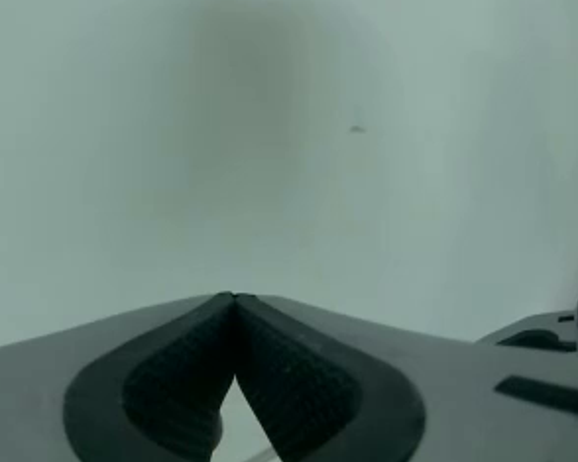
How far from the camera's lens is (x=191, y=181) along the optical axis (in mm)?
337

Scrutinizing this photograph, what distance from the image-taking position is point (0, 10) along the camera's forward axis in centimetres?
18.1

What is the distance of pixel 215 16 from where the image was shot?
0.29 meters

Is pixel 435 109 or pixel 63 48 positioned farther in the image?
pixel 435 109

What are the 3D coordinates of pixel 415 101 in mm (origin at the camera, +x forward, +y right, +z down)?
(424, 202, -188)

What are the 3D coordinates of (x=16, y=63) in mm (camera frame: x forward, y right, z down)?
(214, -313, -180)

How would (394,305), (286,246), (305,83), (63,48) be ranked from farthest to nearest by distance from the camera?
(394,305), (286,246), (305,83), (63,48)

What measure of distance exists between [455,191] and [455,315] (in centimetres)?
25.0

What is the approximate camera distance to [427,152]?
45.6cm

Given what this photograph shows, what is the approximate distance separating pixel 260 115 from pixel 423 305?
0.44 metres

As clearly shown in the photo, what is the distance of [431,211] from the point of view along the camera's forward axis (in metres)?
0.49

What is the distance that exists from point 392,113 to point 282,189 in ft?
0.66

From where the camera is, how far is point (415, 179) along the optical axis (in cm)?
45.9

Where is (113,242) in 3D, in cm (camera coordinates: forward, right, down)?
(32.3, -20.9, 2.3)

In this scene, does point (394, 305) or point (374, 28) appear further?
point (394, 305)

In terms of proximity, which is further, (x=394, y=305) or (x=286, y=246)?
(x=394, y=305)

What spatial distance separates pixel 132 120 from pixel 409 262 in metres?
0.46

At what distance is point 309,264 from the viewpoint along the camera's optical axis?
0.43 metres

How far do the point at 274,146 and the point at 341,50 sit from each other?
0.17 meters

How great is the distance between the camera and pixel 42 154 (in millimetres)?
261

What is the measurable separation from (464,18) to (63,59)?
0.65 metres

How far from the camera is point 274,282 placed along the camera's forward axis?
41.6 cm

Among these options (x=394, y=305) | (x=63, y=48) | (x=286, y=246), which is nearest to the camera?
(x=63, y=48)
